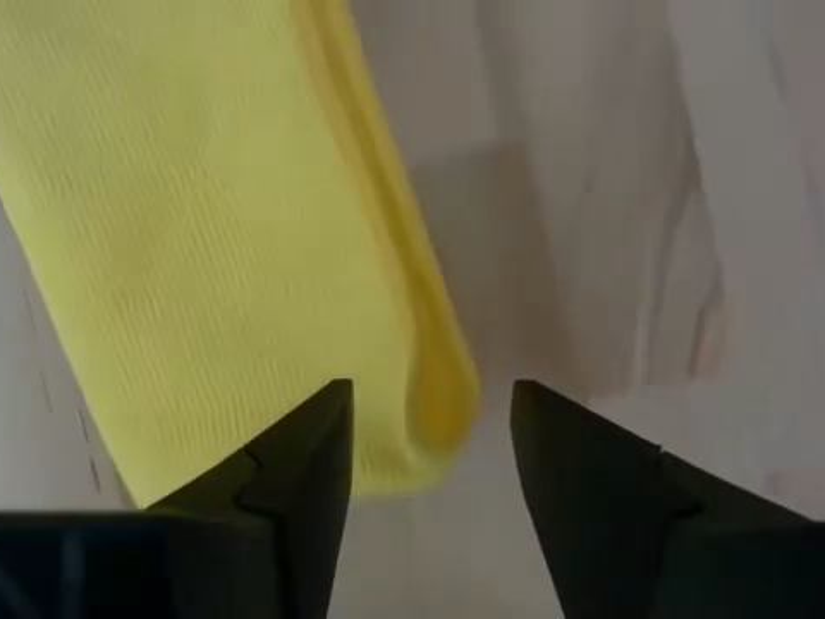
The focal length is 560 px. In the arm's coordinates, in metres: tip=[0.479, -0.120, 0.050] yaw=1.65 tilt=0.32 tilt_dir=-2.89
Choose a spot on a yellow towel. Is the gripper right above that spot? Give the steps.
Yellow towel: pixel (184, 140)
Spot straight below the gripper: (439, 375)
Offset right in the image ≈ -0.061 m
Offset up in the image ≈ 0.060 m
Image right, in the arm's axes = (cos(yaw), sin(yaw)) = (cos(1.65), sin(1.65)) = (-0.079, 0.997)
Image up, in the arm's axes = (-sin(yaw), cos(yaw)) = (-0.997, -0.079)
Move = offset right × image right + offset up × image up = -0.061 × (-0.079, 0.997) + 0.060 × (-0.997, -0.079) = (-0.055, -0.066) m
New position = tip + move = (0.479, -0.120) + (-0.055, -0.066) = (0.424, -0.186) m
Distance to move = √((-0.055)² + (-0.066)²) = 0.086 m
Lined up (within 0.02 m)? 0.086 ≥ 0.02, so no
